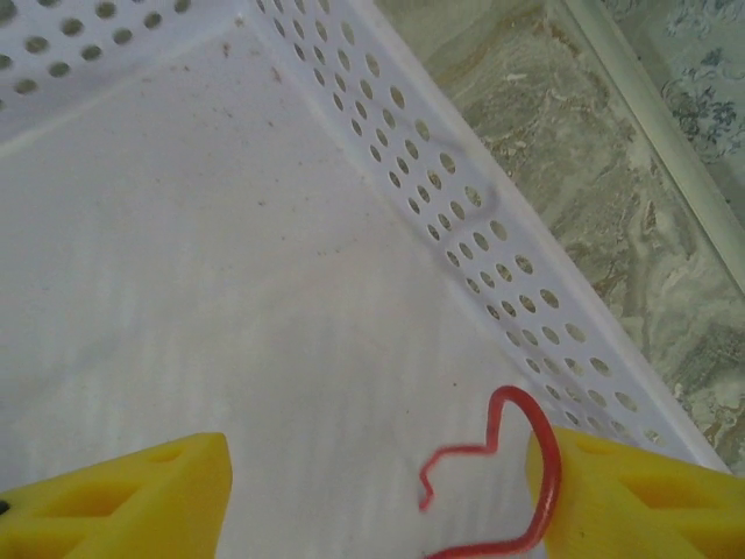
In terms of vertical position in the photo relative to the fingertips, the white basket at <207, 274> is further up.
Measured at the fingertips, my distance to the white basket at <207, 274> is 14.0 centimetres.
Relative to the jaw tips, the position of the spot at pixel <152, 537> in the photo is lower.
